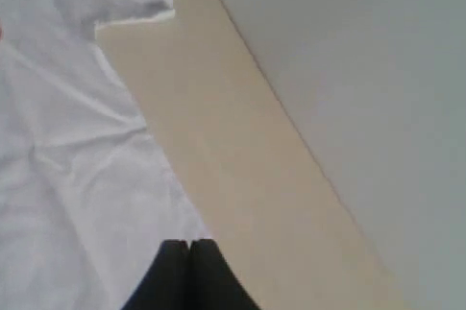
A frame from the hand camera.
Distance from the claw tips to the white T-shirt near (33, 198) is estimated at 27 centimeters.
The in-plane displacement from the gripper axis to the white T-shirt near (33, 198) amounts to 12 centimeters left and 10 centimeters down.
